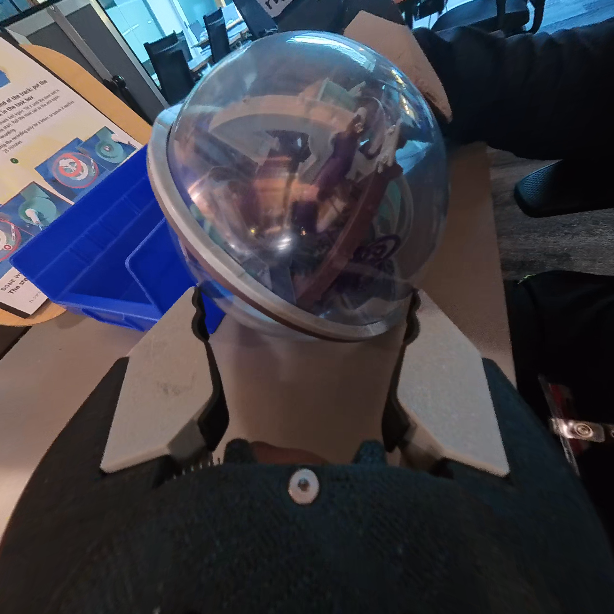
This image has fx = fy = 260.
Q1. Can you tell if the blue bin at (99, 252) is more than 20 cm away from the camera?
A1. yes

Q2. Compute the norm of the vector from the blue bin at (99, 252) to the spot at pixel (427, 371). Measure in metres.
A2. 0.386

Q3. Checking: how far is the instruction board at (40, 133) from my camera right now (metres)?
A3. 0.323

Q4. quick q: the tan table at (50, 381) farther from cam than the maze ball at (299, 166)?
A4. yes

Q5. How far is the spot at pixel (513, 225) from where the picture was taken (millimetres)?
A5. 1103

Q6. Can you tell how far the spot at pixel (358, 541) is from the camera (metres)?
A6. 0.043

